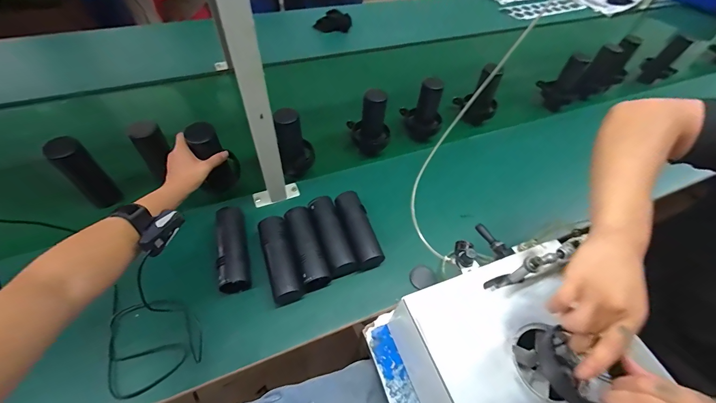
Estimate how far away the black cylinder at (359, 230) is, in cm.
65.3
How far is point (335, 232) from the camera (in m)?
0.62
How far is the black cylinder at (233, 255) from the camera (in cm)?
61.2
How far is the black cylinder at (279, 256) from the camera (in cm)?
60.4
